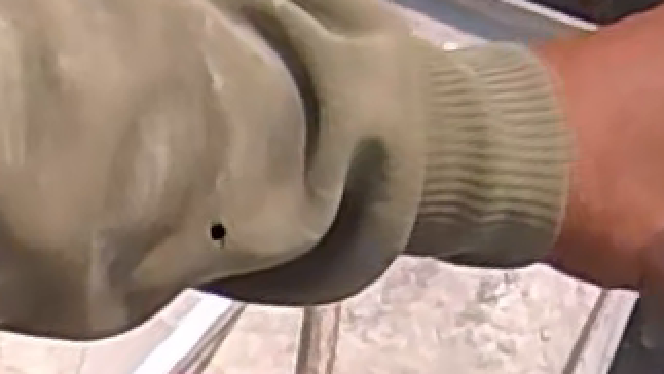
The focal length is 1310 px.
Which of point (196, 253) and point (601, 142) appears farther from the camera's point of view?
point (601, 142)

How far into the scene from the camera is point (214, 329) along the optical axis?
1.43 meters

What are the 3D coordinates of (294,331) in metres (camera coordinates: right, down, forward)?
(-0.042, 0.164, 1.481)

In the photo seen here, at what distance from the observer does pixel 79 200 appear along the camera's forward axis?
0.991ft

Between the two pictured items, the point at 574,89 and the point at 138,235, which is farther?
the point at 574,89

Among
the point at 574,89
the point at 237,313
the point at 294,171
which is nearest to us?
the point at 294,171

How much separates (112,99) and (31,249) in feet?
0.13

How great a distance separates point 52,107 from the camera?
300mm

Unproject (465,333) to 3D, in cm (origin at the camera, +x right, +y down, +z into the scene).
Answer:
(15.1, 16.6, 147.0)

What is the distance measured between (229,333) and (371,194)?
1.16 metres

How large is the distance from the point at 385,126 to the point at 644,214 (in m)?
0.09

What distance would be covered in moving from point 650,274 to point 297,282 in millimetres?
100

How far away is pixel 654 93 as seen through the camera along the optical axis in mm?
364

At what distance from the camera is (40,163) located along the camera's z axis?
296 mm

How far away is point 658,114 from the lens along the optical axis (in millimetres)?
362

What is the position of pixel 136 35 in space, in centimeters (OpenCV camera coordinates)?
(-4.6, -3.5, 31.6)

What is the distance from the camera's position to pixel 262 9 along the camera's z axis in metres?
0.34

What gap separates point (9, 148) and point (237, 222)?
0.06 m

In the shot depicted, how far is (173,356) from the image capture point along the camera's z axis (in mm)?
1430

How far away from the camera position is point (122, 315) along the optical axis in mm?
338

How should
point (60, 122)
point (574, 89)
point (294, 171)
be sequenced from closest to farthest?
point (60, 122) → point (294, 171) → point (574, 89)

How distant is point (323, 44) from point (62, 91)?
0.221 feet
